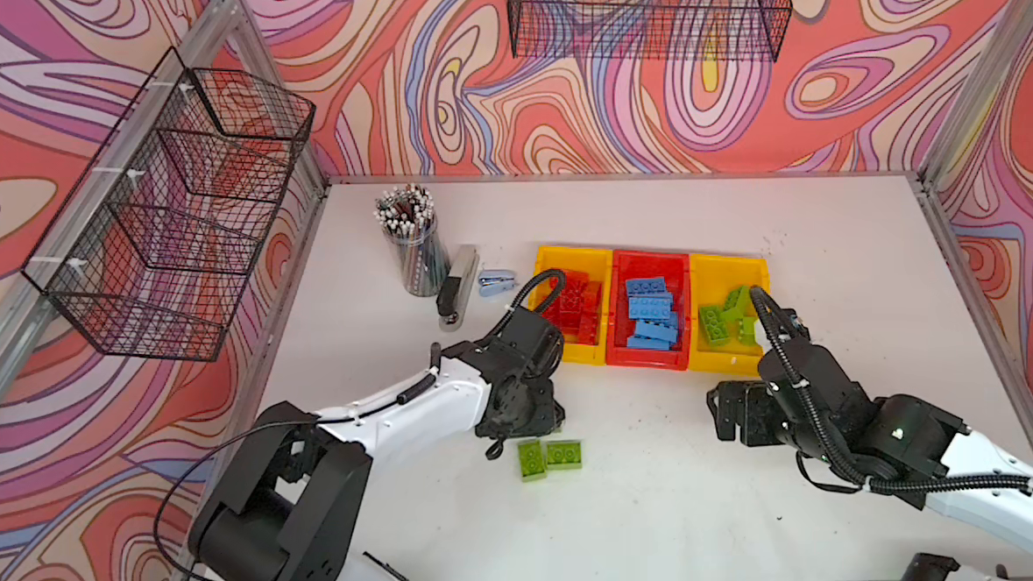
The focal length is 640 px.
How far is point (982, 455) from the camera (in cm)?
51.7
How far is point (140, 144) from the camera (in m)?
0.743
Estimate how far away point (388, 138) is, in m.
1.219
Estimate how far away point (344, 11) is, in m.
1.025
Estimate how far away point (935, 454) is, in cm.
52.6
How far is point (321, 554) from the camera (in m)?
0.446
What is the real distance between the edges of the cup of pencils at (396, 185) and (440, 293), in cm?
18.9
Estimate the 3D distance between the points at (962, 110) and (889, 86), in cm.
14.7
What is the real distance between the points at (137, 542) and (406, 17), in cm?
80.8
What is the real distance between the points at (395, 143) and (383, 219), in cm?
32.8
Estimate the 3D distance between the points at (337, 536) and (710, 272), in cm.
68.4
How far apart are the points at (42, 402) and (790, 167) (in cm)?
117.9
